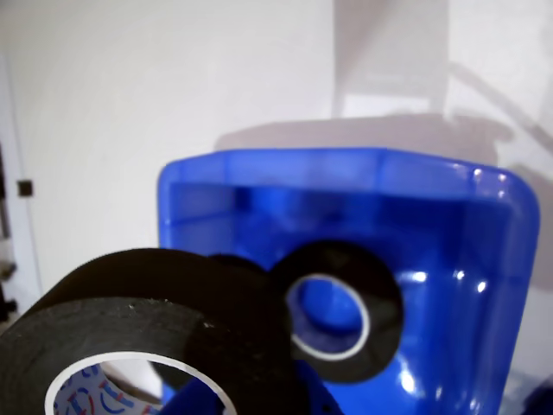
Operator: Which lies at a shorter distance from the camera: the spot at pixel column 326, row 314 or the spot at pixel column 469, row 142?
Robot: The spot at pixel column 469, row 142
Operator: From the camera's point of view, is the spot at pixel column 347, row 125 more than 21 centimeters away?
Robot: No
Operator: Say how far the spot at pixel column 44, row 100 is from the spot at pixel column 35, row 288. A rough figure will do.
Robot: 16 centimeters
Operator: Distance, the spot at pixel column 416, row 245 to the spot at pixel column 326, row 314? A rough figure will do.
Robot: 6 centimeters
